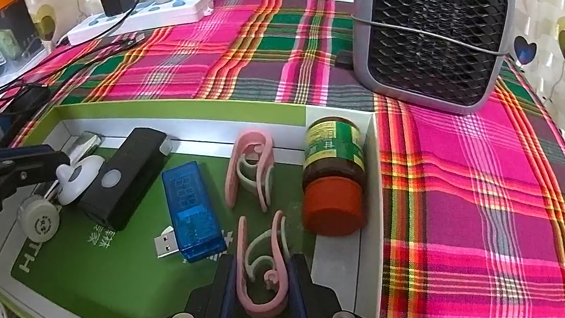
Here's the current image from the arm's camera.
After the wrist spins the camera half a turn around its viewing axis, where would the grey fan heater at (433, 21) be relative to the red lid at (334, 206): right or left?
left
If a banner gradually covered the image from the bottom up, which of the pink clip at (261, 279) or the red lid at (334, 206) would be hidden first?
the pink clip
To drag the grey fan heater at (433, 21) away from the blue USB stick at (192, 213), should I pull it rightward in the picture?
yes
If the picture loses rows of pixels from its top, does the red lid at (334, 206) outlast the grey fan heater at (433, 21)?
yes
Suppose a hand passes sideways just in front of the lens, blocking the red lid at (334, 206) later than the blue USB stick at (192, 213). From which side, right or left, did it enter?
left
